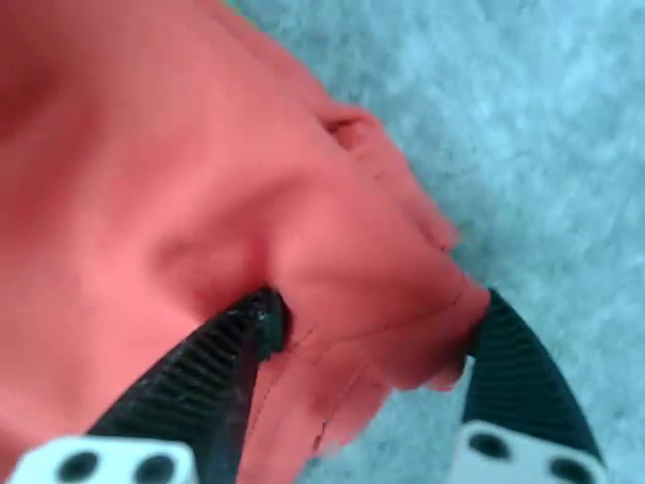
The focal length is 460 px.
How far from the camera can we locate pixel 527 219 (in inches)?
4.35

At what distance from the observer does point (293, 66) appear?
0.10 metres

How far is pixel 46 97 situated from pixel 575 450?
0.402ft

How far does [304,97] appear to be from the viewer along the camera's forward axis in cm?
9.6

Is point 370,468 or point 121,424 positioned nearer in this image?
point 121,424

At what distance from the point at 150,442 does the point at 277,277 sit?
50mm

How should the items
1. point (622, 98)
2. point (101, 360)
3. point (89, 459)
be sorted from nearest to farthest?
1. point (89, 459)
2. point (622, 98)
3. point (101, 360)

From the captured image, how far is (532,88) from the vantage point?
3.80 inches

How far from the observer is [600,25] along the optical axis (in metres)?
0.09

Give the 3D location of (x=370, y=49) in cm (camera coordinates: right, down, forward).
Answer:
(1.1, -3.8, 9.5)

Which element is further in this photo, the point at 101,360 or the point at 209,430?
the point at 101,360

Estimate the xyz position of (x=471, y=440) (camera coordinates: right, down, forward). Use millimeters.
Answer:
(26, 34, 77)

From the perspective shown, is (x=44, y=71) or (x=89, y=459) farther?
(x=44, y=71)

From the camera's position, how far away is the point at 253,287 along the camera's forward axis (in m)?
0.12

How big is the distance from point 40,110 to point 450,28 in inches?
3.51

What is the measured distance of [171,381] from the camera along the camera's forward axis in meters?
0.09

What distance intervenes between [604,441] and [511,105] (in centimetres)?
11.4

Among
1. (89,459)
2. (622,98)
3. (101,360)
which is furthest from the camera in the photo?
(101,360)

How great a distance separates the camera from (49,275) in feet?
0.40

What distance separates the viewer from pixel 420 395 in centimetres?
14.0

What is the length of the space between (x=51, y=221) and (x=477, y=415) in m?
0.10

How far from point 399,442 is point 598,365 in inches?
2.52

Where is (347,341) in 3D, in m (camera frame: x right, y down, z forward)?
(0.008, 0.028, 0.120)
